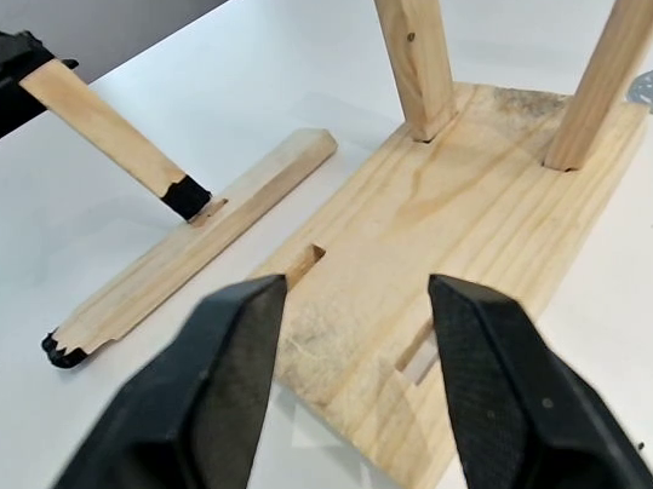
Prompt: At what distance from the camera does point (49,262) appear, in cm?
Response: 32.7

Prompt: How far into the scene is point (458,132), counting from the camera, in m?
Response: 0.238

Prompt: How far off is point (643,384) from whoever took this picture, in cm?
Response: 13.5

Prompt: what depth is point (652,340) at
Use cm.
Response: 14.4

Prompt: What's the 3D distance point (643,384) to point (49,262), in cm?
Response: 41.2

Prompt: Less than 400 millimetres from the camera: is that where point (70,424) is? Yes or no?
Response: yes

